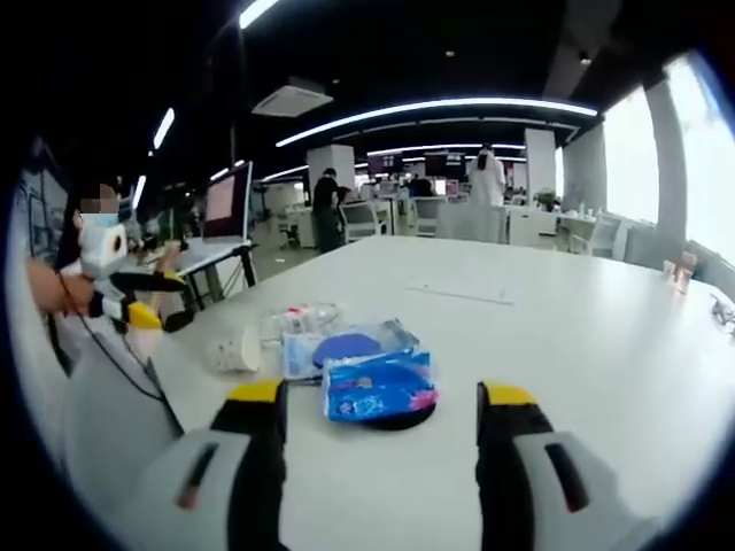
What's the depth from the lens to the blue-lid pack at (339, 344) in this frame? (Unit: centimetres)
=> approx. 39 cm
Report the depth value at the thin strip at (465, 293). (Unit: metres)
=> approx. 0.57 m
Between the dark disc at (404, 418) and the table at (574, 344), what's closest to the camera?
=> the dark disc
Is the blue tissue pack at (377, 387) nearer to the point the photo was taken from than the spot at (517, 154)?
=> yes
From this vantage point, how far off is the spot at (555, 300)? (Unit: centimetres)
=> approx. 48 cm
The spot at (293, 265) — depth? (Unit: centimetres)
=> approx. 347 cm
